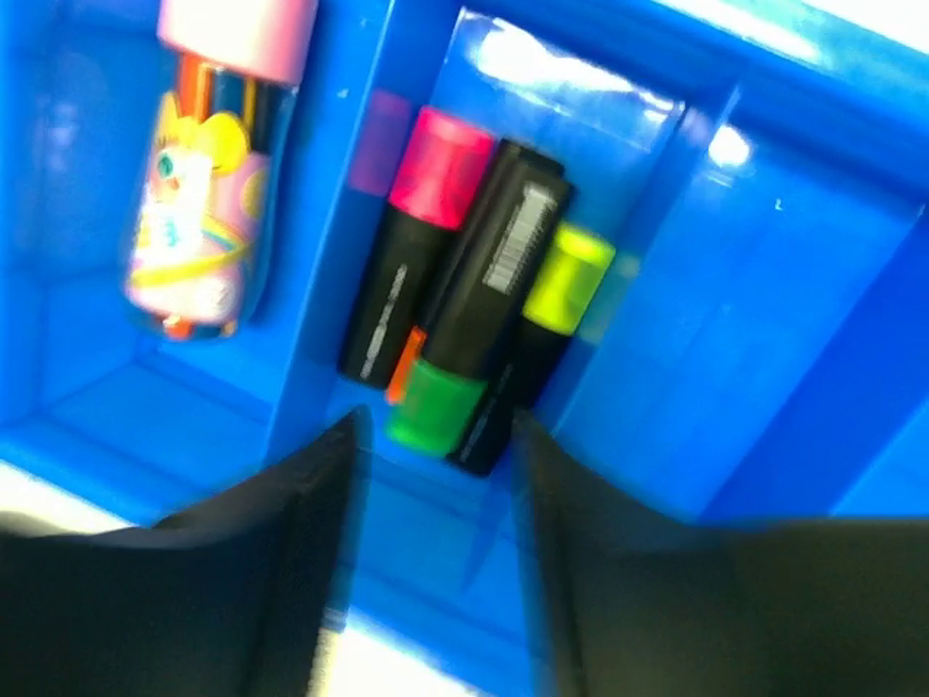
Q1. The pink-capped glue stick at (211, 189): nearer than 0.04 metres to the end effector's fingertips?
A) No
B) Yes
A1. A

